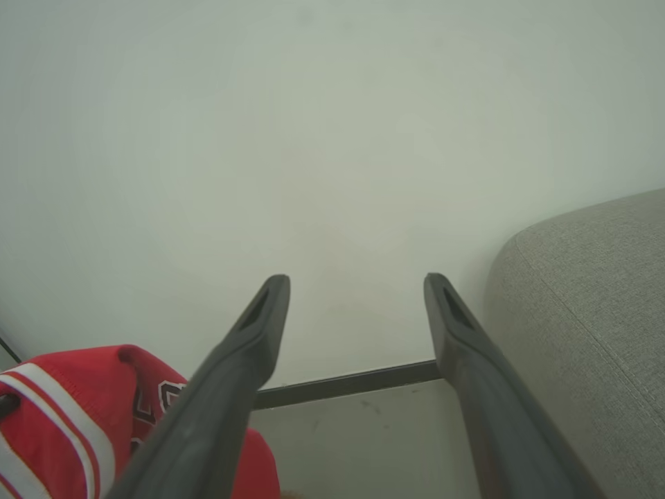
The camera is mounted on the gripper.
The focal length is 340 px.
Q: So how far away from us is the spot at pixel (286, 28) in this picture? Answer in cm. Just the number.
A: 40.8
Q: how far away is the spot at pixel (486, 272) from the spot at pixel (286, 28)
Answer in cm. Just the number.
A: 42.3
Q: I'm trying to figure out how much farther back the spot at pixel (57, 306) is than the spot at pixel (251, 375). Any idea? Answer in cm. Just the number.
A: 56.0
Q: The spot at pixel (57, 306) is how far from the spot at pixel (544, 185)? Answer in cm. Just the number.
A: 82.6
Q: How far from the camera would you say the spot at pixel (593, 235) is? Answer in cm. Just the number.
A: 32.2
